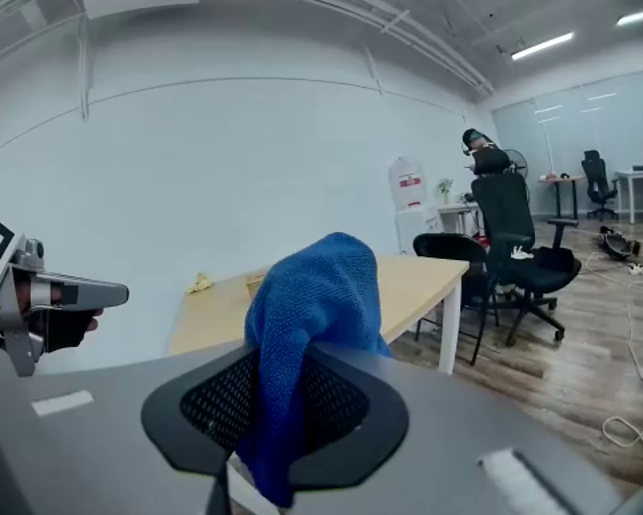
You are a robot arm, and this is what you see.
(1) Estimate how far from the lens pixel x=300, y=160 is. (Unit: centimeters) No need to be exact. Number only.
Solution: 138
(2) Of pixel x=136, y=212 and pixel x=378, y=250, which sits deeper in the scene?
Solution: pixel x=378, y=250
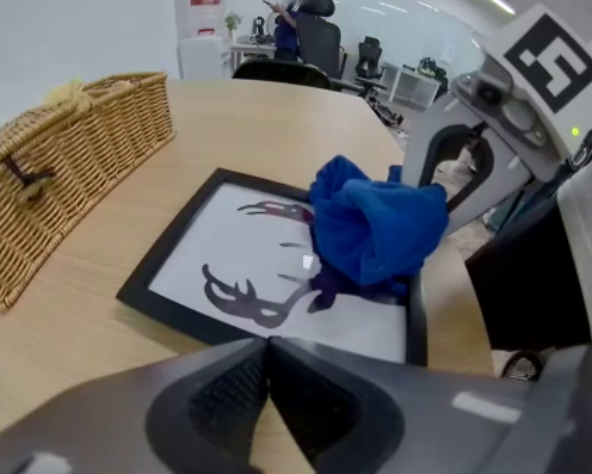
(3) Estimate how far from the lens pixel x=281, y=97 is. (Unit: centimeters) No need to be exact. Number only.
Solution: 43
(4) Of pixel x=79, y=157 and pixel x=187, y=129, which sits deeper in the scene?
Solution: pixel x=187, y=129
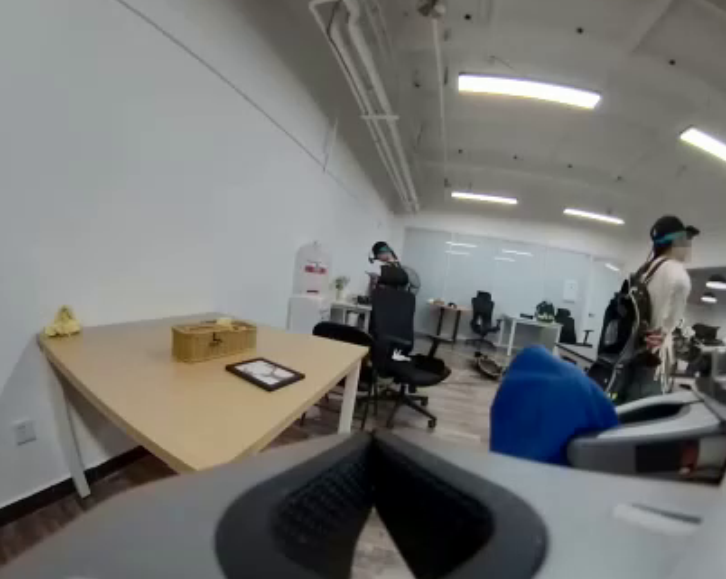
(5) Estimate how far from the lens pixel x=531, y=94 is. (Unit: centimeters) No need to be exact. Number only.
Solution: 175
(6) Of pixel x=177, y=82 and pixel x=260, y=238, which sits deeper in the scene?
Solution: pixel x=260, y=238
